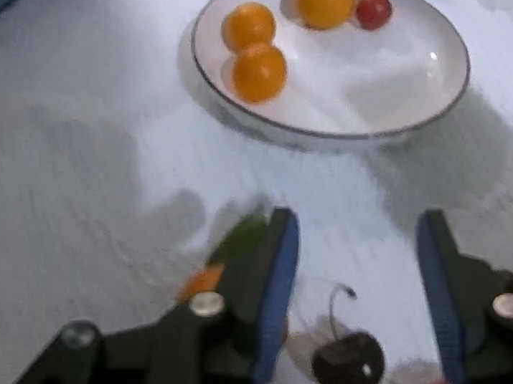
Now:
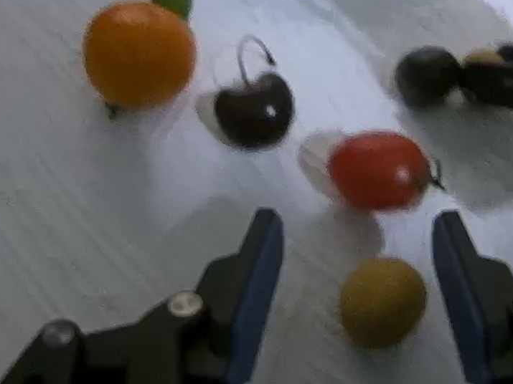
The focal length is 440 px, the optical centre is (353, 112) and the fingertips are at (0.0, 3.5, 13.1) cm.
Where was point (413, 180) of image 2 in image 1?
out of view
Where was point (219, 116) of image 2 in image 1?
[315, 369]
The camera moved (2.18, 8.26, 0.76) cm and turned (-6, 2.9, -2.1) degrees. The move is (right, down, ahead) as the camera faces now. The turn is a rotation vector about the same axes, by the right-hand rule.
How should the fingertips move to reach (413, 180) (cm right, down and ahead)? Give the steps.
Same point in image 1: out of view, so can't triangulate
Depth ≈ 13.8 cm
Right of the camera = (x − centre x) × depth / focal length = (413 − 353) × 13.8 / 440 = 1.9 cm
Down from the camera = (y − centre y) × depth / focal length = (180 − 112) × 13.8 / 440 = 2.1 cm
From the fingertips = (right, down, depth) − fingertips = (1.9, 2.1, 13.8) − (0.0, 3.5, 13.1) = (1.9, -1.4, 0.7) cm
Would closing now pinch that exact spot? maybe
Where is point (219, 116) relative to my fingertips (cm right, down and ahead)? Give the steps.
Same point in image 1: (315, 369)
Lens distortion: too large to triangulate
Depth ≈ 14.4 cm
Right of the camera = (x − centre x) × depth / focal length = (219 − 353) × 14.4 / 440 = -4.4 cm
Down from the camera = (y − centre y) × depth / focal length = (116 − 112) × 14.4 / 440 = 0.1 cm
From the fingertips = (right, down, depth) − fingertips = (-4.4, 0.1, 14.4) − (0.0, 3.5, 13.1) = (-4.4, -3.4, 1.3) cm
Would closing now pinch that exact spot? no
